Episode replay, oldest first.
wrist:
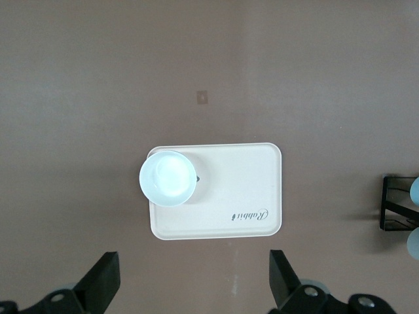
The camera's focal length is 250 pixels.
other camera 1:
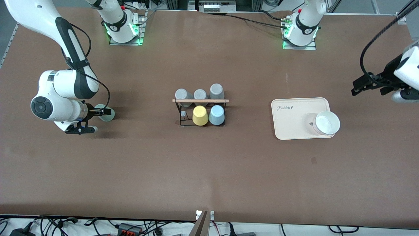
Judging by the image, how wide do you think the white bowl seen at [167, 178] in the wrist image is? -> 119 mm.
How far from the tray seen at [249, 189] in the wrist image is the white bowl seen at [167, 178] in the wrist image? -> 190 mm.
